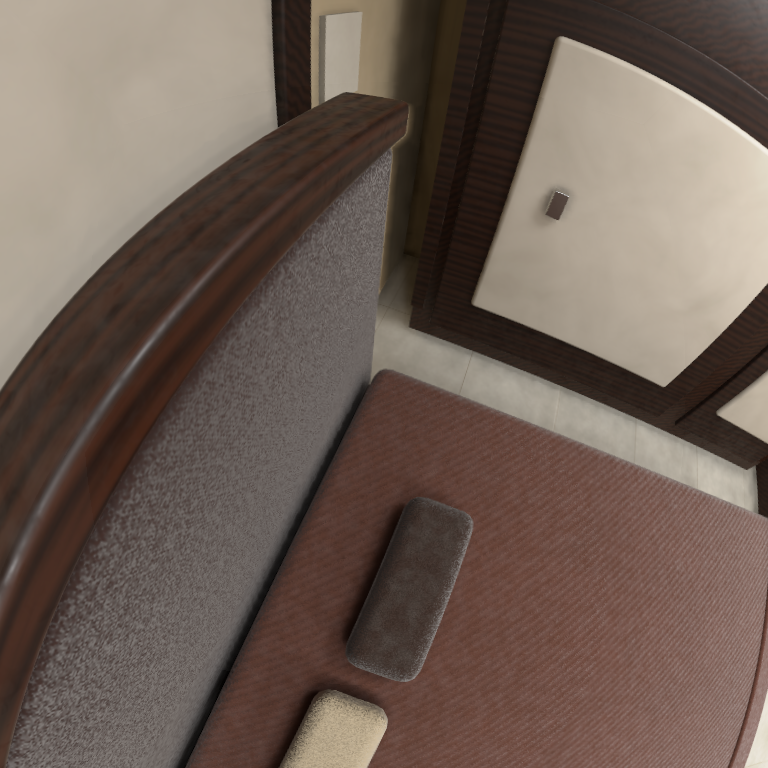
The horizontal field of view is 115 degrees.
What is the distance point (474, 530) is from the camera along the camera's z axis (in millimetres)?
1170

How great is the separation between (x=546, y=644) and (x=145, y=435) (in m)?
1.270

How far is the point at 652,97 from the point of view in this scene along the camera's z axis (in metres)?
0.765

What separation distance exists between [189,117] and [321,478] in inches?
50.32

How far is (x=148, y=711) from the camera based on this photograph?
50.2 cm

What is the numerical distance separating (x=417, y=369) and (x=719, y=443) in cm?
211.6

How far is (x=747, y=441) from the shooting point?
1.694 meters

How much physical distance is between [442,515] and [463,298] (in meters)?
1.190

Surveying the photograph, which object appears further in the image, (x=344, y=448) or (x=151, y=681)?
(x=344, y=448)

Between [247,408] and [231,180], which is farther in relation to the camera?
[247,408]

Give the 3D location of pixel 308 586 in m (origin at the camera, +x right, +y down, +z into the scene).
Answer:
(-0.229, 0.615, 1.041)

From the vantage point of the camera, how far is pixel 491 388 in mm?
2174

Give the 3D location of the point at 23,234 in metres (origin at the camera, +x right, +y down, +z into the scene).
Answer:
(-0.480, -0.199, 0.322)

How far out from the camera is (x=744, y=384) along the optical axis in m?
1.430

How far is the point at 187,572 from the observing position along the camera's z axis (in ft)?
1.907

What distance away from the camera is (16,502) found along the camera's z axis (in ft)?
0.735

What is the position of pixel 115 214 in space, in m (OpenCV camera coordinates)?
(-0.431, -0.272, 0.469)

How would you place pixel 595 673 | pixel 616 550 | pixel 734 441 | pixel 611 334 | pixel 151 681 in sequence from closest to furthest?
pixel 151 681, pixel 595 673, pixel 616 550, pixel 611 334, pixel 734 441

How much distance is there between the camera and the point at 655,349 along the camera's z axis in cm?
156.3

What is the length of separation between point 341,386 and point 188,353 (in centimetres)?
85.1

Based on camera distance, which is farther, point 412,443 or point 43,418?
point 412,443

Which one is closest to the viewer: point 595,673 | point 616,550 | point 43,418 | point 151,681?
point 43,418

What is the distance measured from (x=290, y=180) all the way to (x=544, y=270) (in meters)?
1.354
